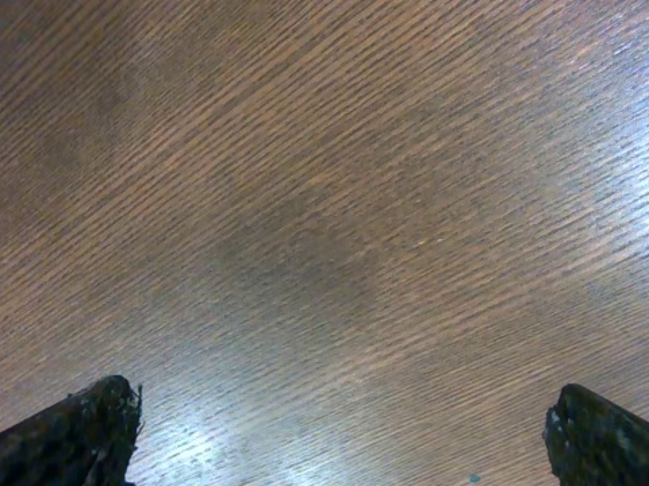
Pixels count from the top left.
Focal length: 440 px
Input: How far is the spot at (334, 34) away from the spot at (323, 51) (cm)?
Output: 0.6 centimetres
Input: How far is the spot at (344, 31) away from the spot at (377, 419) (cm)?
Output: 13.8 centimetres
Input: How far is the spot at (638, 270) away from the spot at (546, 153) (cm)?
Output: 4.9 centimetres
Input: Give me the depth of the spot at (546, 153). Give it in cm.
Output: 13.1 centimetres
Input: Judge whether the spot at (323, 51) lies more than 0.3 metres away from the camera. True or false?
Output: false
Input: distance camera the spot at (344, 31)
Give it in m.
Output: 0.133 metres
